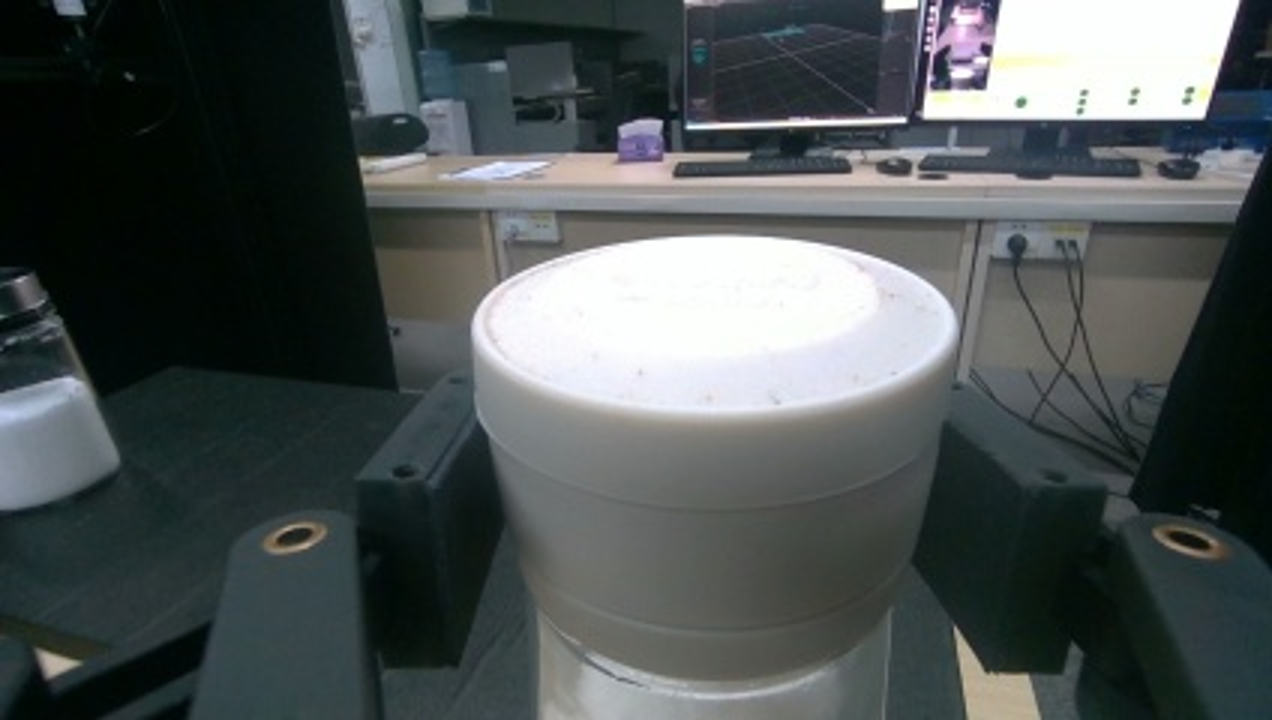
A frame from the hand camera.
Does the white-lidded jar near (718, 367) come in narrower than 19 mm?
Nope.
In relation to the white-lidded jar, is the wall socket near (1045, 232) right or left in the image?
Right.
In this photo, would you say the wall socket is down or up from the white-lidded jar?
Up.
